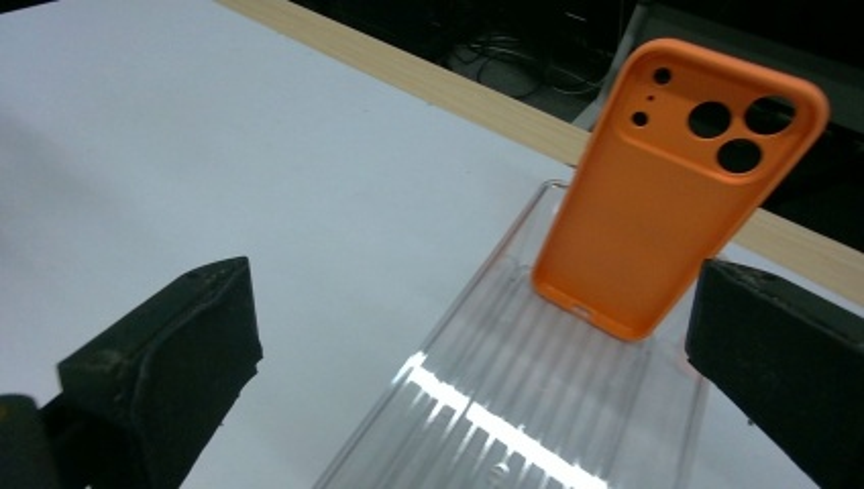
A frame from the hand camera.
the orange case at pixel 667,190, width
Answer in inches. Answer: 2.9 inches
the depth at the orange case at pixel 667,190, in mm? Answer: 204 millimeters
